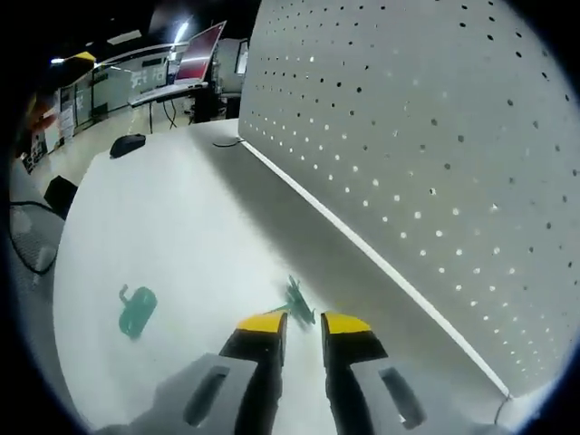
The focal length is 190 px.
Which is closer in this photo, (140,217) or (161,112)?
(140,217)

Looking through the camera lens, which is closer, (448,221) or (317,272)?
(448,221)

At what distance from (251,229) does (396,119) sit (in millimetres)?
176

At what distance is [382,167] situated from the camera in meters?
0.158

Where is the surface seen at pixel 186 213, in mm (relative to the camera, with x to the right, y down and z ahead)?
(-133, -10, 193)

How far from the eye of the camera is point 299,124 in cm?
22.0

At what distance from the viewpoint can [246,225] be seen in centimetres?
20.1

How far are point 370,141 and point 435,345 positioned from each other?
212mm

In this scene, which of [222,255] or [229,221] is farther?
[229,221]

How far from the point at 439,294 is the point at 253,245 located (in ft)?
0.633

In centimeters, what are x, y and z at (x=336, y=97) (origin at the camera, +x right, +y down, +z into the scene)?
(3.6, -12.9, 16.5)

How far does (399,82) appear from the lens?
0.368 ft

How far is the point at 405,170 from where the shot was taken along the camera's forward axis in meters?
0.142

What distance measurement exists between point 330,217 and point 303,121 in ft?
0.409

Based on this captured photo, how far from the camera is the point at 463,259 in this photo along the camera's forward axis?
0.384 feet

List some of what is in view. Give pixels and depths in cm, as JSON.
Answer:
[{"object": "small green hook assembly", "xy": [297, 304], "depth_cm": 14.4}, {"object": "bare tabletop", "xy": [181, 208], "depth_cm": 19.7}, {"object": "pegboard", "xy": [426, 154], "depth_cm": 12.2}]

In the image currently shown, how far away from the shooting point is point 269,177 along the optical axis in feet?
0.925

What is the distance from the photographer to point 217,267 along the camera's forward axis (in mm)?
155
